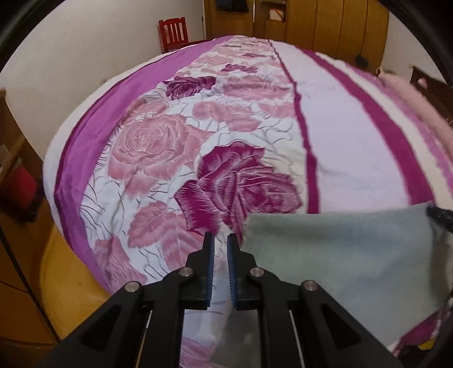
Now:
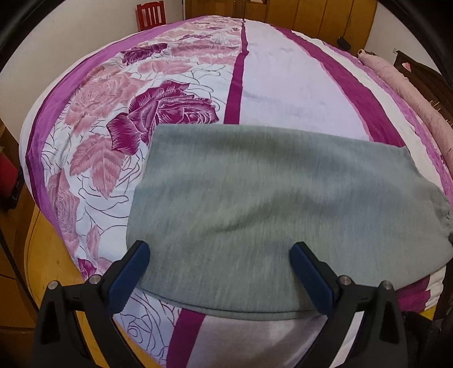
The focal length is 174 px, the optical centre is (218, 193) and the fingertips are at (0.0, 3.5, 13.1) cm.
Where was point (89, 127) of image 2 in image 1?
[147, 191]
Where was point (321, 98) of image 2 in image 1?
[373, 160]
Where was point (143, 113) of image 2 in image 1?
[219, 184]
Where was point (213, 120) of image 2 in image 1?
[299, 205]
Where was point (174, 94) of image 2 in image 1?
[251, 164]
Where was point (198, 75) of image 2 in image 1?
[272, 138]
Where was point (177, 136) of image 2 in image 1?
[270, 228]
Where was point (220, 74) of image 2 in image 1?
[292, 138]
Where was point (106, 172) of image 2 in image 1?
[183, 255]
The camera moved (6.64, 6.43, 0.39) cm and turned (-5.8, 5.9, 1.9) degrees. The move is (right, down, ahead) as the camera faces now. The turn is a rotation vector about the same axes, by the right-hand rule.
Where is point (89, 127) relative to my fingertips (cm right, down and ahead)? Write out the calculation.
Same point in image 1: (147, 191)
Lens distortion: too large to triangulate
Estimated depth ≈ 15.7 cm
Right of the camera ≈ -15.8 cm
Down from the camera ≈ -8.1 cm
Offset = (right, down, depth) − fingertips = (-15.8, -8.1, 15.7) − (0.0, 3.5, 13.1) = (-15.8, -11.6, 2.6) cm
Between the fingers? no
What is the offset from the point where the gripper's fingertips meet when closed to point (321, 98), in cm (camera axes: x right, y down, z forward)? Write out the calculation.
Same point in image 1: (373, 160)
Lens distortion: too large to triangulate
Estimated depth ≈ 19.9 cm
Right of the camera ≈ 15.6 cm
Down from the camera ≈ -14.3 cm
Offset = (right, down, depth) − fingertips = (15.6, -14.3, 19.9) − (0.0, 3.5, 13.1) = (15.6, -17.8, 6.8) cm
Between the fingers? no
